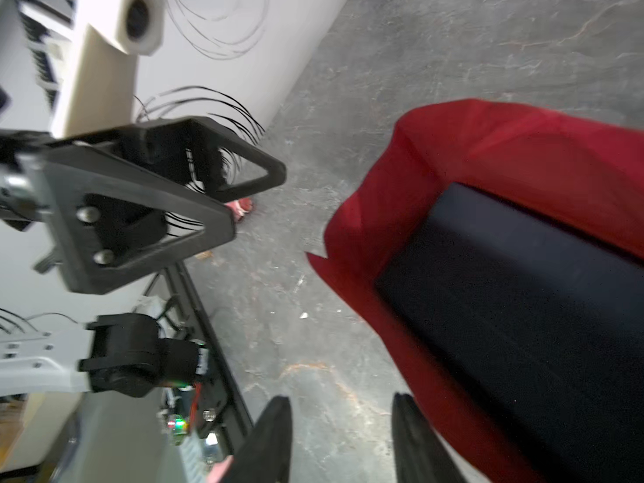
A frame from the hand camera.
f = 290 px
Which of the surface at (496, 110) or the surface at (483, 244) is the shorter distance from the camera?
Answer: That would be the surface at (496, 110).
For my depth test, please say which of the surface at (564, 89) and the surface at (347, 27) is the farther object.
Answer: I think the surface at (347, 27).
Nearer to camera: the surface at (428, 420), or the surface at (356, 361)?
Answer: Should be the surface at (428, 420).
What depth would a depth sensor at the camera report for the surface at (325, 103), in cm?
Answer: The surface at (325, 103) sits about 52.8cm away.
